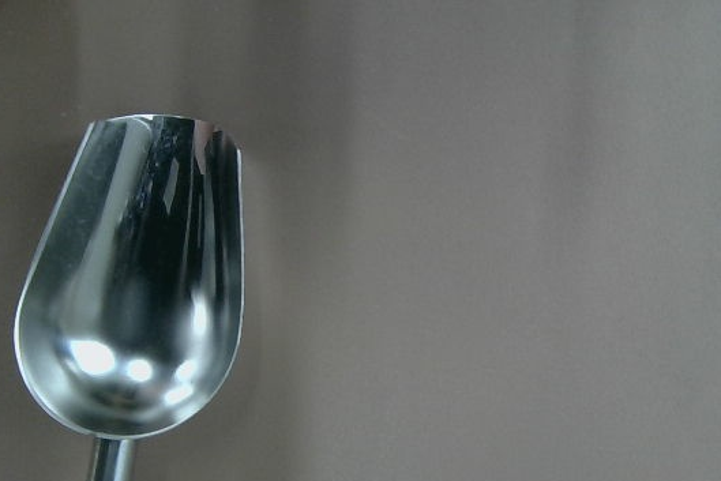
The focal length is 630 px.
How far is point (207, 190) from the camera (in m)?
0.289
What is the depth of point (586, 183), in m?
0.307
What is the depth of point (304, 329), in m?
0.315
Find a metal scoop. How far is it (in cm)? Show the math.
Position in the image: (127, 334)
Endpoints: (15, 324), (215, 393)
Size in pixels = √((215 − 15)² + (393 − 324)²) = 212 px
Real size ≈ 9.1 cm
Distance = focal length × real size / size in pixels = 630 × 9.1 / 212 = 27.0 cm
